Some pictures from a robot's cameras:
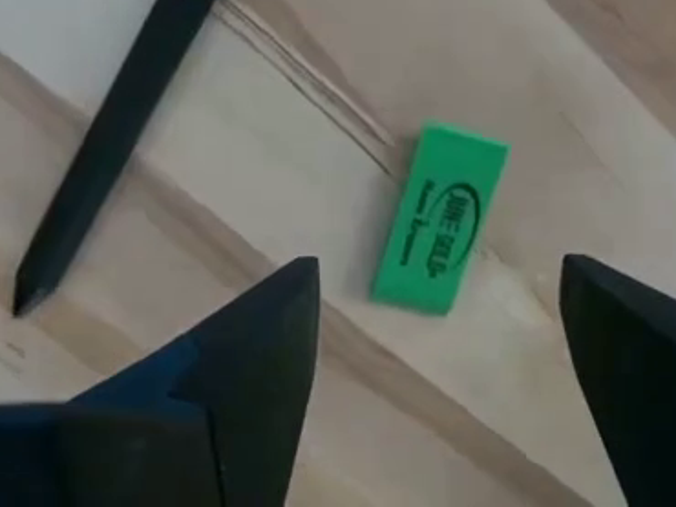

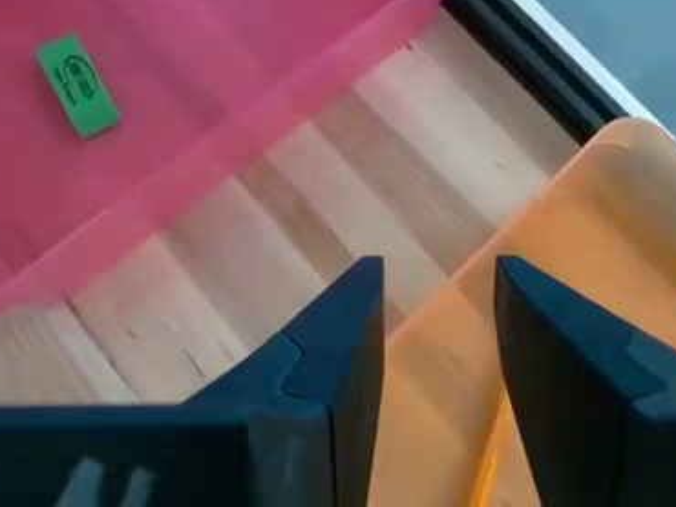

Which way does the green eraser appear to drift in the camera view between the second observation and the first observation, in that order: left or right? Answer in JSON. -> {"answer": "right"}
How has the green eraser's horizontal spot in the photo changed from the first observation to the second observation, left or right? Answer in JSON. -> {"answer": "left"}
